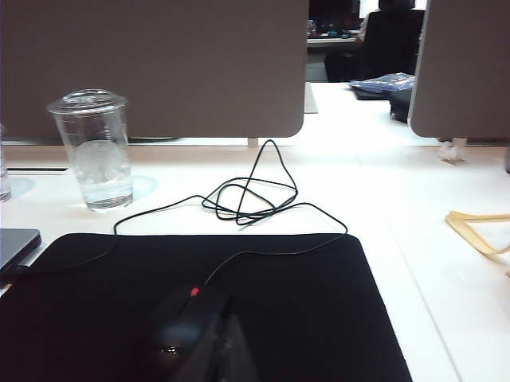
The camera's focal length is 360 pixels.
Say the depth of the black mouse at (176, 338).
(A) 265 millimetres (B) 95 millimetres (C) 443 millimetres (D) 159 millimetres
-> (A) 265 millimetres
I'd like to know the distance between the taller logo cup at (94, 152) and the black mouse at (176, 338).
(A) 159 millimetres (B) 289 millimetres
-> (B) 289 millimetres
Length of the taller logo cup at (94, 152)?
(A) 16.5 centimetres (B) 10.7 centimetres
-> (A) 16.5 centimetres
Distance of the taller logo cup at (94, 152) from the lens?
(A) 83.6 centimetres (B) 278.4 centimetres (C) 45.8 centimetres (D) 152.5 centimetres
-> (C) 45.8 centimetres
